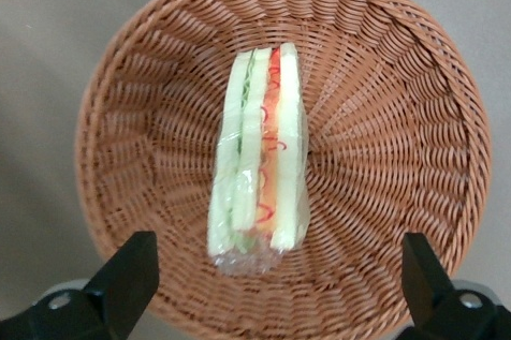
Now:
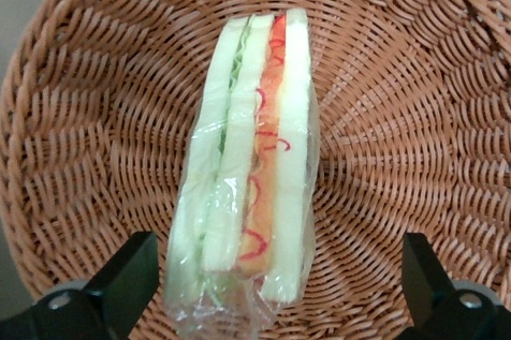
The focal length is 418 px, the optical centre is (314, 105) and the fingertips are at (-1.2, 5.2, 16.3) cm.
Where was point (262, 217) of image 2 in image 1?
[269, 195]
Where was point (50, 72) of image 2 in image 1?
[111, 102]
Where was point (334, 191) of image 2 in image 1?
[326, 177]
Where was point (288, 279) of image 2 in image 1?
[288, 234]
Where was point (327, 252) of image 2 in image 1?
[325, 224]
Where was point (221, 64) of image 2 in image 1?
[235, 90]
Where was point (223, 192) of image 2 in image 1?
[242, 180]
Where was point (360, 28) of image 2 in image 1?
[338, 52]
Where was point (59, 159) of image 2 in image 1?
[119, 164]
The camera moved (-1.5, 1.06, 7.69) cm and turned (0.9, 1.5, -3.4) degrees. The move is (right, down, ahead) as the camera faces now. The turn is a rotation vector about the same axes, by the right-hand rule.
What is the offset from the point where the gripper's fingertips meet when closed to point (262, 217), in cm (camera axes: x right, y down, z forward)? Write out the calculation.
Same point in image 1: (269, 195)
Lens distortion: small
With the camera's turn undone = (269, 195) rotated by (-0.9, -1.5, 3.4) degrees = (252, 199)
Disparity in y = 199 - 217 = -18 px
Pixels from centre = 199 - 105 = 94 px
Depth = (focal length * move down - pixels from centre * move ahead) / disparity = (418 * 1.06 - 94 * 7.69) / (-18) = (443.08 - 722.86) / (-18) = -279.78 / (-18) = 15.5 cm
Right of the camera = (x - centre x) * depth / focal length = (262 - 314) * 15.5 / 418 = -1.9 cm
Down from the camera = (y - centre y) * depth / focal length = (217 - 105) * 15.5 / 418 = 4.2 cm
Offset = (right, down, depth) - fingertips = (-1.9, 4.2, 15.5) - (-1.2, 5.2, 16.3) = (-0.7, -1.0, -0.8) cm
Between the fingers? maybe
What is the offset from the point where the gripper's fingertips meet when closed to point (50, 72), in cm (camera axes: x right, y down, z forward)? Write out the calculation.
Same point in image 1: (111, 102)
Lens distortion: small
With the camera's turn undone = (111, 102) rotated by (-0.9, -1.5, 3.4) degrees = (98, 96)
Disparity in x = 98 - 50 = 48 px
Pixels from centre = 98 - 314 = -216 px
Depth = (focal length * move right - pixels from centre * move ahead) / disparity = (418 * (-1.5) - (-216) * 7.69) / 48 = (-627 - (-1661.04)) / 48 = 1034.04 / 48 = 21.5 cm
Right of the camera = (x - centre x) * depth / focal length = (50 - 314) * 21.5 / 418 = -13.6 cm
Down from the camera = (y - centre y) * depth / focal length = (72 - 105) * 21.5 / 418 = -1.7 cm
Offset = (right, down, depth) - fingertips = (-13.6, -1.7, 21.5) - (-1.2, 5.2, 16.3) = (-12.4, -6.9, 5.2) cm
Between the fingers? no
